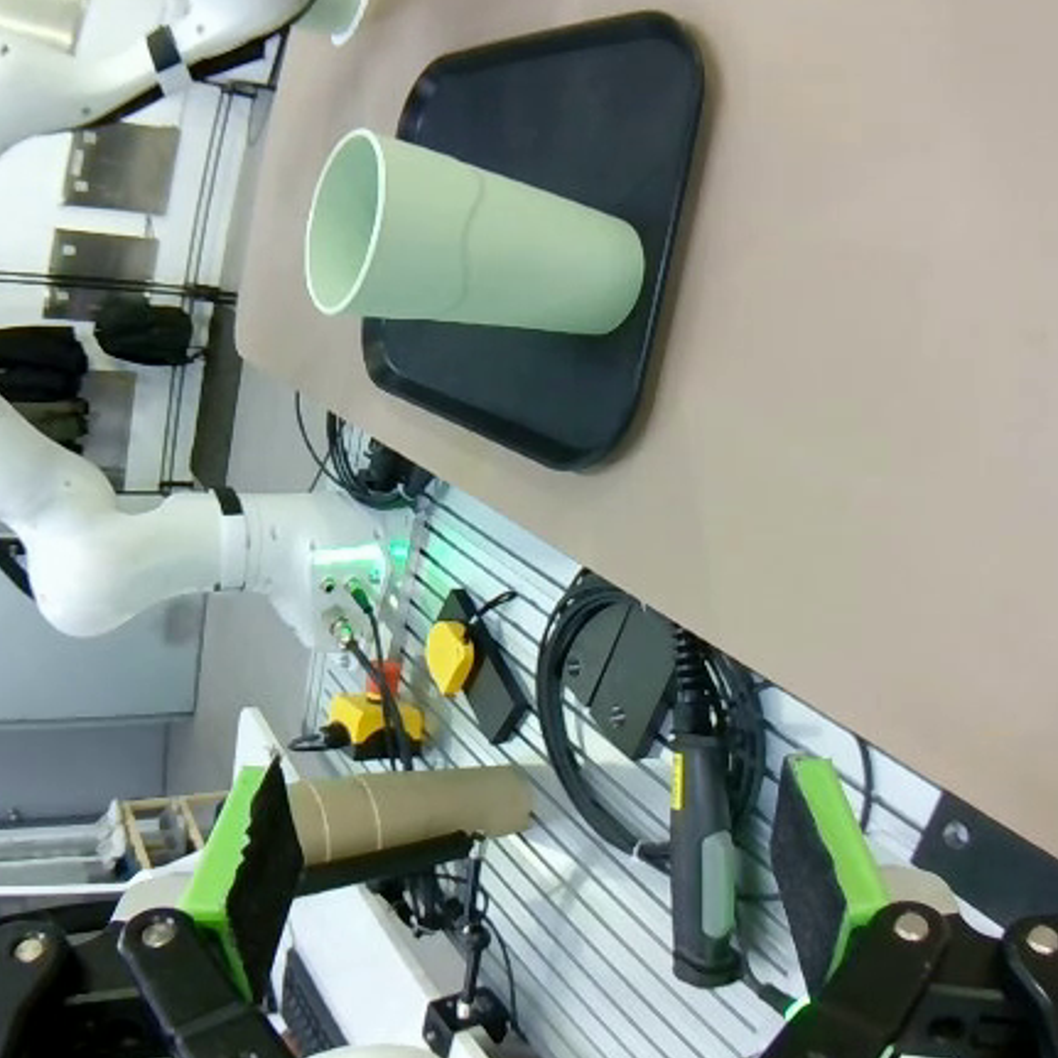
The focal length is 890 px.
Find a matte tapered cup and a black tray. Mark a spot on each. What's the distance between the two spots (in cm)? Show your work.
Matte tapered cup: pixel (418, 234), depth ≈ 36.6 cm
Black tray: pixel (583, 111), depth ≈ 49.5 cm
Offset across the image ≈ 15.3 cm
Depth offset = 49.5 − 36.6 = 12.9 cm
Distance = √(offset across the image² + depth offset²) = √(15.3² + 12.9²) = 20.0 cm
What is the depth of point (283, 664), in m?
3.424
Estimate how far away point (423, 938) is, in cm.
89.7
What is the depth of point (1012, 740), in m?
0.289
